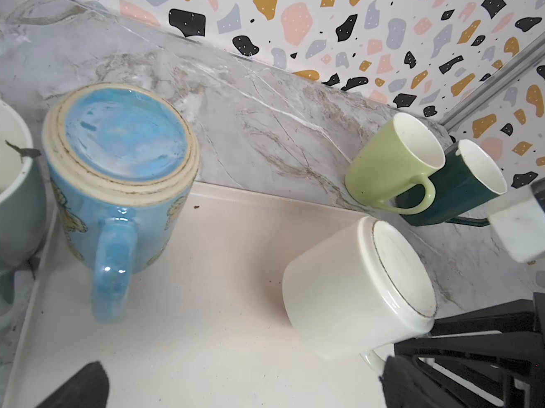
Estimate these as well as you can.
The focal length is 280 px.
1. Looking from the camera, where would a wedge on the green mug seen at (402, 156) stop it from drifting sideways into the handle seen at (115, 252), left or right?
left
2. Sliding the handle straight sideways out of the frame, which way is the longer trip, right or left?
right
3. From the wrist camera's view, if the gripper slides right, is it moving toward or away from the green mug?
toward
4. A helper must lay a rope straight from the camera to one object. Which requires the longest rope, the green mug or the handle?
the green mug
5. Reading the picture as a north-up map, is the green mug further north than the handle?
yes
